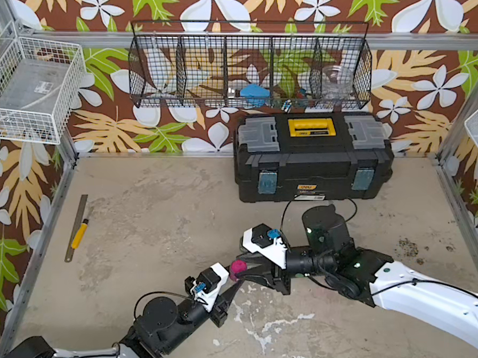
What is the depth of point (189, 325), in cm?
70.4
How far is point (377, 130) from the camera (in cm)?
106.2
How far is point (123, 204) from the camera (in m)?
1.116
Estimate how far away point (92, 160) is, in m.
1.243
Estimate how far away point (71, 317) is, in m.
0.911
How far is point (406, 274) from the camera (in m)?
0.576
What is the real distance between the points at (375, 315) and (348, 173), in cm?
35.3
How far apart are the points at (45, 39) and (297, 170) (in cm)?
68.8
